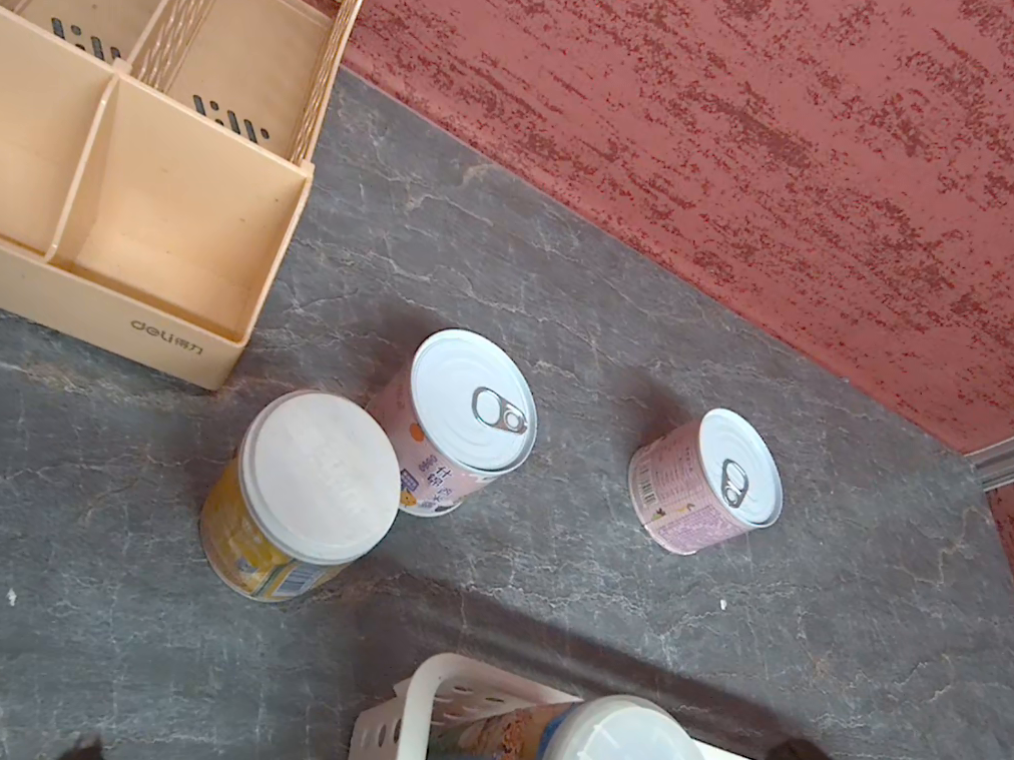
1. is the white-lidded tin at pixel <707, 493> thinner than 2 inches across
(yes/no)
No.
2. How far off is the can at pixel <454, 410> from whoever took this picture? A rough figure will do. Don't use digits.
Thirteen inches.
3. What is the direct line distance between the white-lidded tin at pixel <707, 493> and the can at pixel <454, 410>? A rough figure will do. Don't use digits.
Seven inches.
